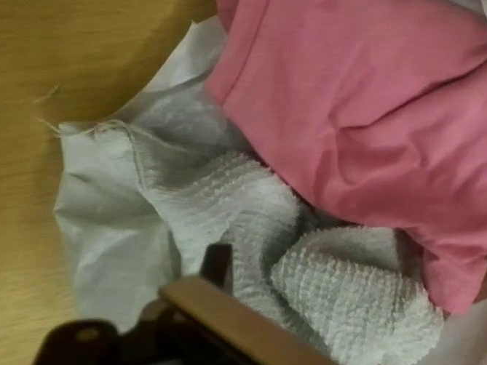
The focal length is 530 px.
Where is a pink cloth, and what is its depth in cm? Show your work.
Location: (373, 94)
Edges: (306, 198), (475, 14)
Size in the image = sqrt((475 - 306)**2 + (198 - 14)**2) = 250 px
Actual size ~ 11.1 cm
Depth = focal length * actual size / size in the image = 530 * 11.1 / 250 = 23.5 cm
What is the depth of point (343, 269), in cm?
24.7
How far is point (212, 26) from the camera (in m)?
0.242
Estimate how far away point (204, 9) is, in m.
0.251
